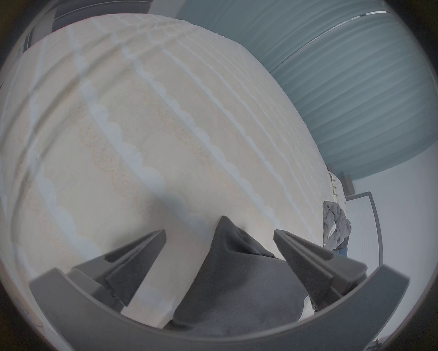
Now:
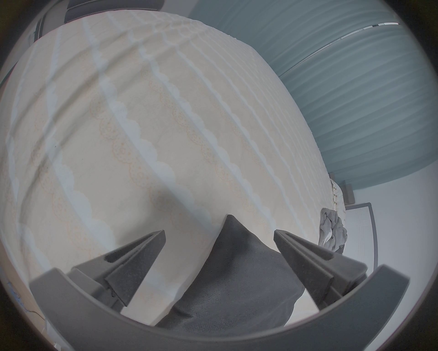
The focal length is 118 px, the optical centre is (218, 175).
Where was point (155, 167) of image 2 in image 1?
[141, 173]
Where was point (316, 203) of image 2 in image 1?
[318, 196]
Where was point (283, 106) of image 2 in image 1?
[277, 100]
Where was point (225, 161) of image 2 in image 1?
[221, 160]
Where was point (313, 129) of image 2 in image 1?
[308, 123]
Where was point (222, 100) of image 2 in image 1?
[213, 96]
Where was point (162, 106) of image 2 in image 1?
[146, 106]
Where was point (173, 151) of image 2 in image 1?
[160, 154]
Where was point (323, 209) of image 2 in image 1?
[325, 202]
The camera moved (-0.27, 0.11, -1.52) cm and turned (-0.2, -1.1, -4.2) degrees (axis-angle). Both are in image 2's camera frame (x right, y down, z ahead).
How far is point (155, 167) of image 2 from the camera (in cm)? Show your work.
Same point in image 1: (141, 173)
Lens distortion: too large to triangulate
Estimated depth ≈ 10.5 cm
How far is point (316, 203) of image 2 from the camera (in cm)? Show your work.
Same point in image 1: (318, 196)
Lens distortion: too large to triangulate
Estimated depth ≈ 40.2 cm
